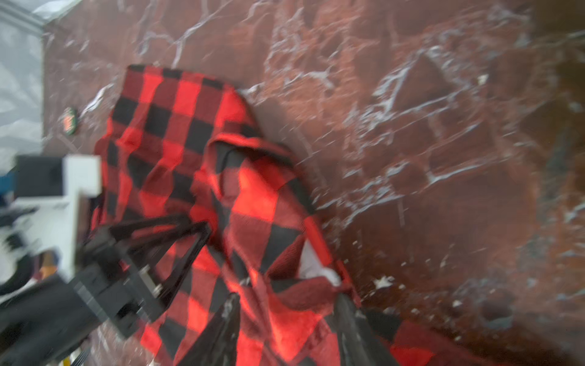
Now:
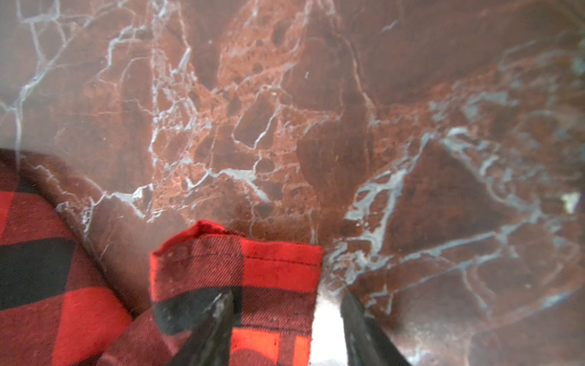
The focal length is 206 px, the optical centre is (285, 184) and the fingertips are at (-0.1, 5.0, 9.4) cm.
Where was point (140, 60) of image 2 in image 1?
[270, 14]
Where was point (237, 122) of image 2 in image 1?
[322, 46]
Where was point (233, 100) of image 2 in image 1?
[321, 35]
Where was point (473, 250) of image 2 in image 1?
[436, 106]
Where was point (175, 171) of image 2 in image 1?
[279, 74]
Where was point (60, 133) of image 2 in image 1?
[207, 56]
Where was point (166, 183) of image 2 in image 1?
[272, 82]
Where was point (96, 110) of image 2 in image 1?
[235, 42]
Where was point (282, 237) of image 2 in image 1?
[337, 107]
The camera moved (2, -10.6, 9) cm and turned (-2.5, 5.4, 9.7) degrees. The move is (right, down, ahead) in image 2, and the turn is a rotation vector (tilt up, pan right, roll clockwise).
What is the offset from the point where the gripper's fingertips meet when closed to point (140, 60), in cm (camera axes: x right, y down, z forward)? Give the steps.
Match in image 1: (270, 14)
Lens distortion: small, but non-square pixels can throw off triangulation
Depth by eye ≈ 12.1 cm
Right of the camera ≈ -8.5 cm
Down from the camera ≈ -6.9 cm
Offset = (right, down, depth) − fingertips = (-8.5, -6.9, 12.1) − (-0.1, 5.0, 9.4) = (-8.4, -11.9, 2.7) cm
Would the fingertips close on that exact spot? no
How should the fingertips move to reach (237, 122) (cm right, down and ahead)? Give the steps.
Match in image 1: (322, 46)
Lens distortion: small, but non-square pixels can throw off triangulation
Depth by eye ≈ 10.5 cm
Right of the camera ≈ -2.4 cm
Down from the camera ≈ -3.0 cm
Offset = (right, down, depth) − fingertips = (-2.4, -3.0, 10.5) − (-0.1, 5.0, 9.4) = (-2.3, -8.0, 1.1) cm
Would the fingertips close on that exact spot? no
